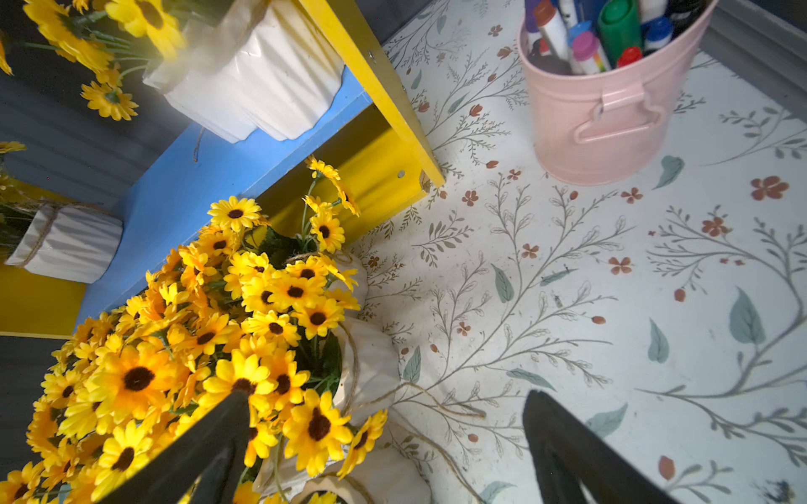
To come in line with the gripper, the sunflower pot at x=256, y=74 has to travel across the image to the right.
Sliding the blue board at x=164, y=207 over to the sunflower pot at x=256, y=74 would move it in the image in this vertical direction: up.
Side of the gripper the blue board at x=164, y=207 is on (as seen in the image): left
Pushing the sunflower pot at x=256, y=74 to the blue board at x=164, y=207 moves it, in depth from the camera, farther
